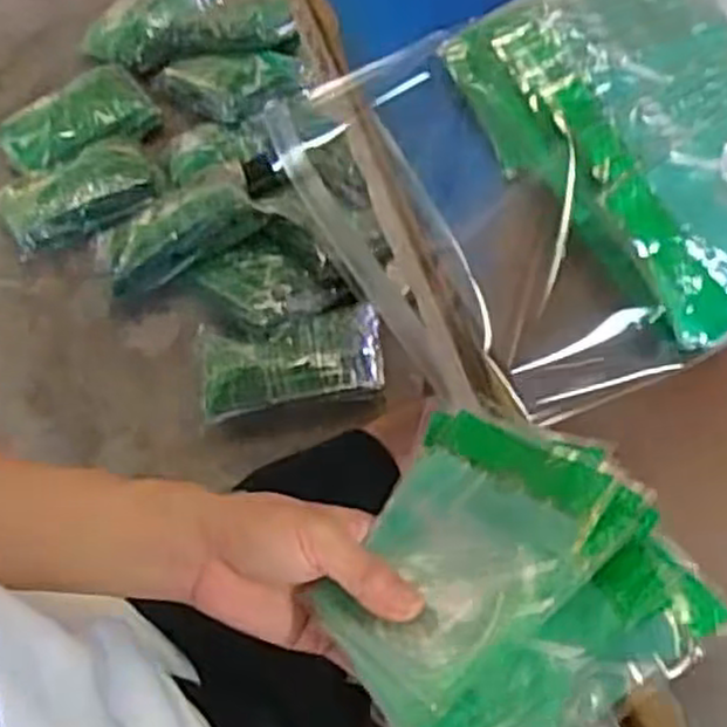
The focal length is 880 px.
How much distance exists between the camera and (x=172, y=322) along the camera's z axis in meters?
1.410

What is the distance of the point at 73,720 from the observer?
37.8cm

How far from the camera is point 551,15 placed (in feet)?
1.868

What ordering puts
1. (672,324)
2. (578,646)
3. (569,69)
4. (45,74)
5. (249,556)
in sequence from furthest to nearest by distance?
(45,74)
(569,69)
(672,324)
(249,556)
(578,646)

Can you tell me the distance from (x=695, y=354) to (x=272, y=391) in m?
0.841

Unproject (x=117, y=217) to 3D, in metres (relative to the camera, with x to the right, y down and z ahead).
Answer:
(-0.421, -0.250, 1.504)

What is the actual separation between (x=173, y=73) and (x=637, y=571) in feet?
4.838

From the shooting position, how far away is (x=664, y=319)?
19.73 inches

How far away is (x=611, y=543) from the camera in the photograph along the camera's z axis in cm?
39.3

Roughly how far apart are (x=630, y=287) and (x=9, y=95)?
1618 mm

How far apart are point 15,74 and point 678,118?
5.344 ft

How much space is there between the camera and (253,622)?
0.447 m

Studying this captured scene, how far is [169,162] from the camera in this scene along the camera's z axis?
5.072 feet

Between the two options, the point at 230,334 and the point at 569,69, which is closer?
the point at 569,69

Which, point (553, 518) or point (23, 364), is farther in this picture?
point (23, 364)

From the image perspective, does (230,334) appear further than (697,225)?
Yes

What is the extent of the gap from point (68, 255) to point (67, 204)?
0.087 metres

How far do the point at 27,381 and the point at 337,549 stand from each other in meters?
1.117

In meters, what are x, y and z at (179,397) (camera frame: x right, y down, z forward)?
(-0.285, 0.053, 1.356)

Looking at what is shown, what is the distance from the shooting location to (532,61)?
56.9 cm

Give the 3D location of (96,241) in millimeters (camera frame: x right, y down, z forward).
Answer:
(-455, -207, 1496)

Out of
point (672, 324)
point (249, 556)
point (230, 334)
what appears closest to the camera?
point (249, 556)

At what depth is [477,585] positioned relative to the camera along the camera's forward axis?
0.409 m
